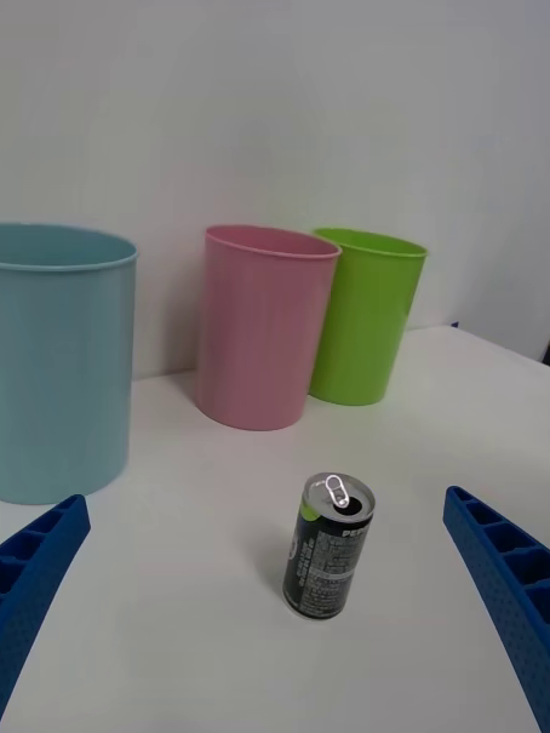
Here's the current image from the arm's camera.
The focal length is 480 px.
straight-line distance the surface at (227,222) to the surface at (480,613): 52.3 centimetres
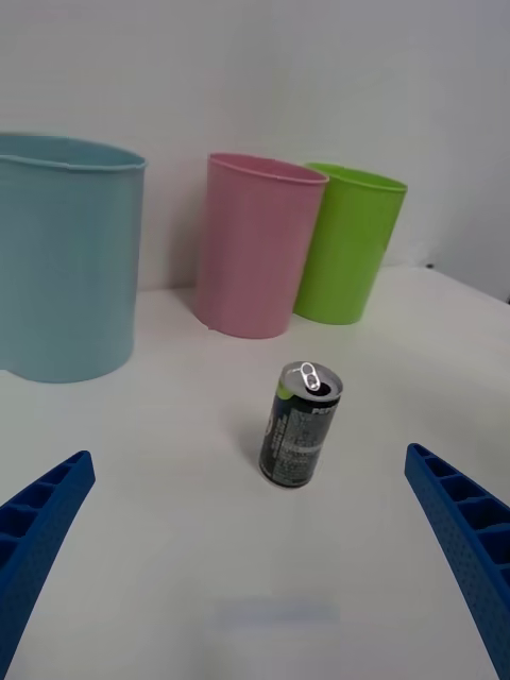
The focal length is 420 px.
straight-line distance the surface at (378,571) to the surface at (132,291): 35.3 centimetres
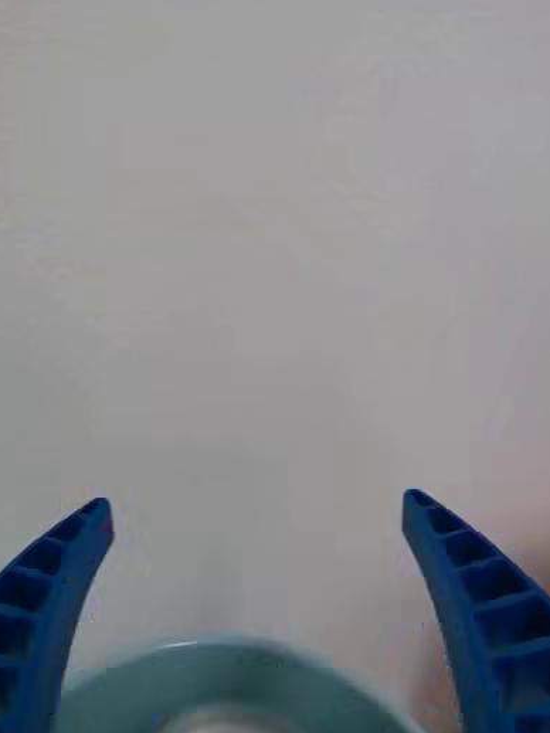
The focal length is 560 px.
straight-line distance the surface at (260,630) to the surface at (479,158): 27.2 centimetres
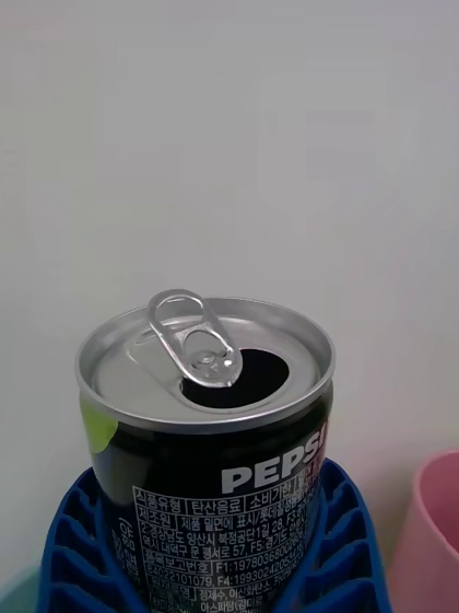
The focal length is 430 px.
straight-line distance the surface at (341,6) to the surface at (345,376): 22.9 centimetres
